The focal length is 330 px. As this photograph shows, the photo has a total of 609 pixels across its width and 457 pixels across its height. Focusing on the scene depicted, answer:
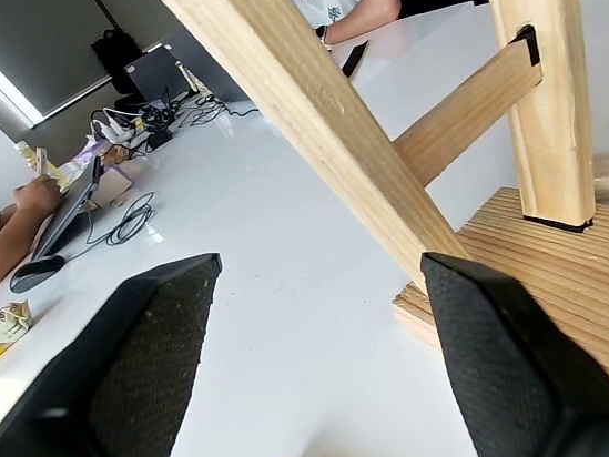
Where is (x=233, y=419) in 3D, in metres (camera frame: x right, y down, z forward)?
(-0.052, 0.140, 0.243)

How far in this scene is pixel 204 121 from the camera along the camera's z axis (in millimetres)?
1023

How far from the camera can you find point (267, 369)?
0.262 meters

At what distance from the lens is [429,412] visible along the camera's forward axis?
0.188 meters

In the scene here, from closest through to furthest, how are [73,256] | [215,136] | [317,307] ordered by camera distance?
[317,307] → [73,256] → [215,136]

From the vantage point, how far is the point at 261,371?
0.867ft

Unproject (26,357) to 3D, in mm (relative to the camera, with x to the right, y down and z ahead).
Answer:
(-367, 171, 446)

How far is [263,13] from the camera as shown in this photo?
0.320 feet

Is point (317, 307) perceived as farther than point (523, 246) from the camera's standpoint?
Yes

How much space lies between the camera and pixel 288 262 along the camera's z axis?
1.152 feet

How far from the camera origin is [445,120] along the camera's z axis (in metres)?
0.156

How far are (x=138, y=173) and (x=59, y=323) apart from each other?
0.533 metres

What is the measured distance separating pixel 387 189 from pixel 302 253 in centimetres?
23.0

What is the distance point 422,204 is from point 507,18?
12.3cm

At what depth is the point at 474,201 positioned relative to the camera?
299mm

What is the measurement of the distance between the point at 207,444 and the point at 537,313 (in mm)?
250

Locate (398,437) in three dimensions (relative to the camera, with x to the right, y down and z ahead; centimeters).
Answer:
(5.3, 11.7, 18.5)

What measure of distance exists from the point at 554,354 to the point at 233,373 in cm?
26.3

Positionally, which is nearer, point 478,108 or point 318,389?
point 478,108

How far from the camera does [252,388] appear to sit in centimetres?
25.5

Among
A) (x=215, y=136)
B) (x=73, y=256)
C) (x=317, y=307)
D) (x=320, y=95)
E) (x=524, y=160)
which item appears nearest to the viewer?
(x=320, y=95)

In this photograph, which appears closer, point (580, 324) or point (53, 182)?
point (580, 324)
